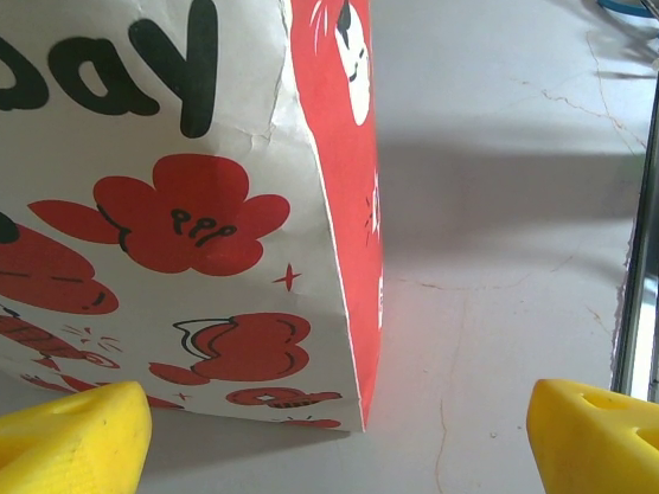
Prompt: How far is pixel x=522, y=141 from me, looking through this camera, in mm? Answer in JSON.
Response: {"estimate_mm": 395}

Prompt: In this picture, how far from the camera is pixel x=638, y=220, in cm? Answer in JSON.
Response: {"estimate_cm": 34.2}

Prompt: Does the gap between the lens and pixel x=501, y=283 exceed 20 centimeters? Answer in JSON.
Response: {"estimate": true}

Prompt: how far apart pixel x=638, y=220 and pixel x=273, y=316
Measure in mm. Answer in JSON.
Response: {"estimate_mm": 318}

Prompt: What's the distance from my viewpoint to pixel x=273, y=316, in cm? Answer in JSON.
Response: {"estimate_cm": 14.5}

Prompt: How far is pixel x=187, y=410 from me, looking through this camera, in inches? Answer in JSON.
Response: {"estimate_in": 10.6}

